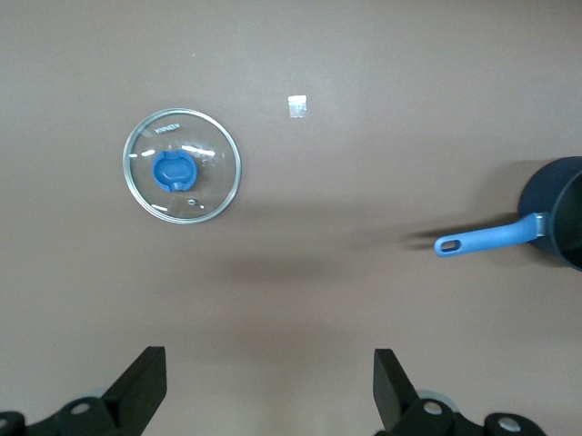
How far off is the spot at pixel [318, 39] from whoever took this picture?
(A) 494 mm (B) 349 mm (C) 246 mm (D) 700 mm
(A)
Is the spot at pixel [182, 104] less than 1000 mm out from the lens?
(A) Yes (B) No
(A)
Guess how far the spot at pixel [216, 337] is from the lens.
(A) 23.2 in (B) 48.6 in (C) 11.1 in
(A)
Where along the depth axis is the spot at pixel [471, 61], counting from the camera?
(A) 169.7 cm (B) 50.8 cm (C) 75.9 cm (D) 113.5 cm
(B)
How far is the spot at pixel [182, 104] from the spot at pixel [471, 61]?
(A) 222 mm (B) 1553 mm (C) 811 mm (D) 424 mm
(D)
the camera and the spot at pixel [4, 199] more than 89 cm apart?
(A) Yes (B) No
(B)
